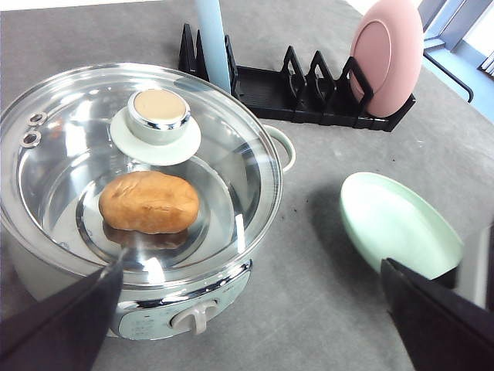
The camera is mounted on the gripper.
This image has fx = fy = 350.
**Question:** Whats the length of the potato at (151, 202)
**Answer:** Around 93 mm, longest side.

**Question:** Not the length, the width: how wide is the potato at (151, 202)?
**Answer:** I'd say 61 mm.

**Question:** Which has more distance from the camera: the potato at (151, 202) or the black rack?
**Answer:** That would be the black rack.

**Question:** What's the depth to the green plate?
**Answer:** It's 507 mm away.

